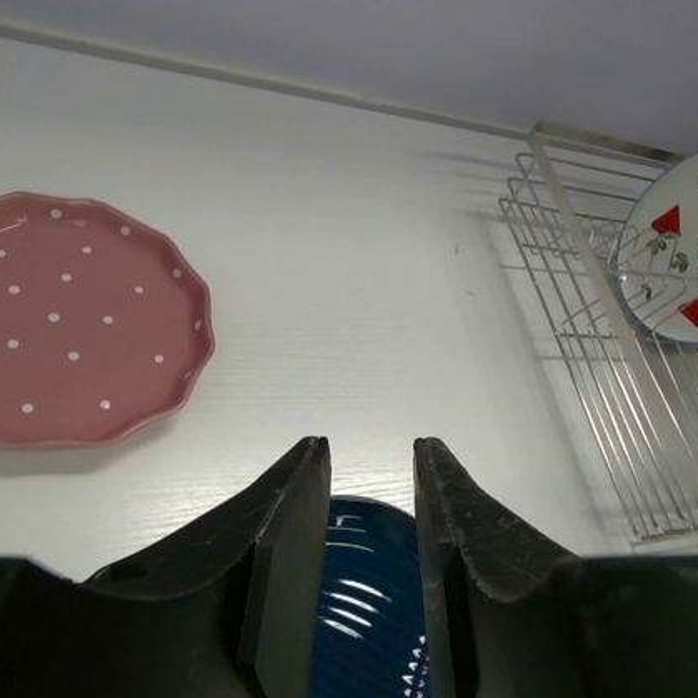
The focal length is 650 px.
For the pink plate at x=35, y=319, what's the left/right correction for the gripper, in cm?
Roughly 22.0 cm to the left.
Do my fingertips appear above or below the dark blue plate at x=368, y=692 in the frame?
In the frame, the fingertips are above the dark blue plate at x=368, y=692.
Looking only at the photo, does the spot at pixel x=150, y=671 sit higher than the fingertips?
No.
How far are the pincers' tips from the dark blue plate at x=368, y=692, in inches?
10.7 in.
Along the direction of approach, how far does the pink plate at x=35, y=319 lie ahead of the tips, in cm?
About 20.5 cm along the axis.
